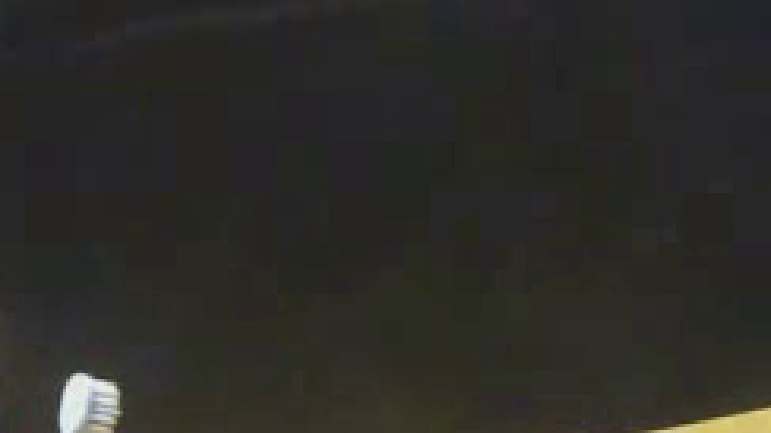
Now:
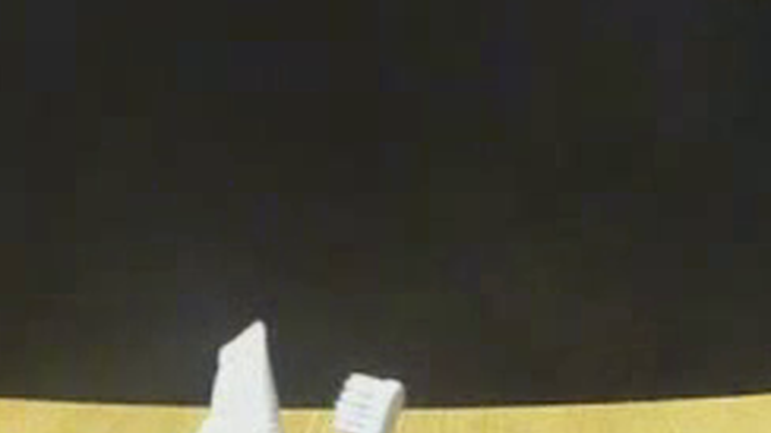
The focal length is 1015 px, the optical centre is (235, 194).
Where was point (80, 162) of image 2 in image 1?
out of view
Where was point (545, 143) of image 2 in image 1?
[327, 208]
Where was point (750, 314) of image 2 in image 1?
[564, 356]
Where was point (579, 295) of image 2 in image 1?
[388, 354]
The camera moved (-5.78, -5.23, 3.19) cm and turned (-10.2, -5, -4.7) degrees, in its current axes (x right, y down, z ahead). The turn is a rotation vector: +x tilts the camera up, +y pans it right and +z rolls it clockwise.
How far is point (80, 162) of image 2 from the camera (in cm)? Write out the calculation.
Same point in image 1: out of view, so can't triangulate
Depth ≈ 57.1 cm
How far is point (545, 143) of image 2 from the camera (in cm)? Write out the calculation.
Same point in image 1: (327, 208)
Lens distortion: too large to triangulate
Depth ≈ 49.9 cm
